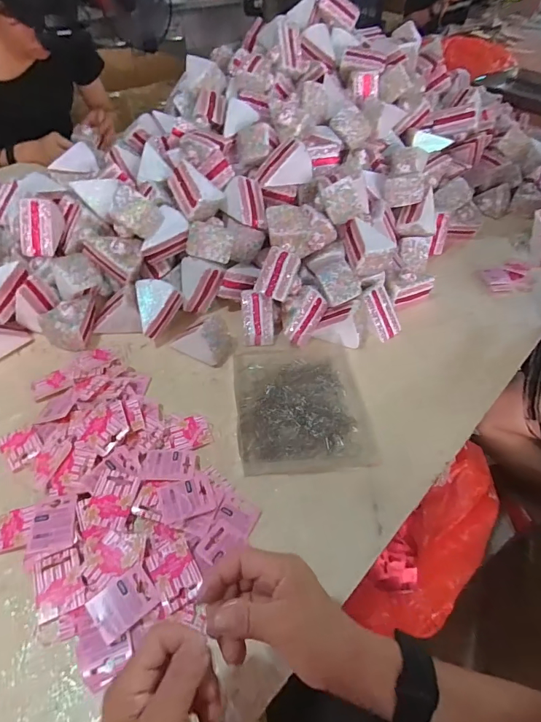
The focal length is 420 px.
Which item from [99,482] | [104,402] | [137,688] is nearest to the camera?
[137,688]

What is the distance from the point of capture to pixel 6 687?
38.6 cm

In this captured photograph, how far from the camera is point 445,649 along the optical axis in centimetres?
125.5

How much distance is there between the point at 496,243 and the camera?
1.026 metres

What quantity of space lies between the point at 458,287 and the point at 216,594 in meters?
0.772

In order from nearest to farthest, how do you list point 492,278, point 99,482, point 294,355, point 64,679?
point 64,679 < point 99,482 < point 294,355 < point 492,278

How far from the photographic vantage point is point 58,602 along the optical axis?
0.428 m

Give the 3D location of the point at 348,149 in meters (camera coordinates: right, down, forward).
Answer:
(0.157, -0.425, 0.839)

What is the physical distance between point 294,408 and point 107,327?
33.9cm

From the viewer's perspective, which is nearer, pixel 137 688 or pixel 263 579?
pixel 137 688

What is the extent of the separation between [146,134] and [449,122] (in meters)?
0.692

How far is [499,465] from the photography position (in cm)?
117.0

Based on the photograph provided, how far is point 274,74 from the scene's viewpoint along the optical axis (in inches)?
34.20

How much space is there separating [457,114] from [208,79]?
22.61 inches

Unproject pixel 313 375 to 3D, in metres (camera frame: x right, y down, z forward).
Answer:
(0.065, 0.023, 0.639)

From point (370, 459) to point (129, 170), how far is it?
670 millimetres

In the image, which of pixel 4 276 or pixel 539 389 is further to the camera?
pixel 539 389

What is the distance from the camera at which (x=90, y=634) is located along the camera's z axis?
0.408m

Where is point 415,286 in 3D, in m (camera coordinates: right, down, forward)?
(0.258, -0.132, 0.742)

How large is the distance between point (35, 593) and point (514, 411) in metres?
1.029

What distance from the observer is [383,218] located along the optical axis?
802 mm

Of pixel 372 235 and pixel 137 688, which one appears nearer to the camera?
pixel 137 688

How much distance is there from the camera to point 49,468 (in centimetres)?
50.8
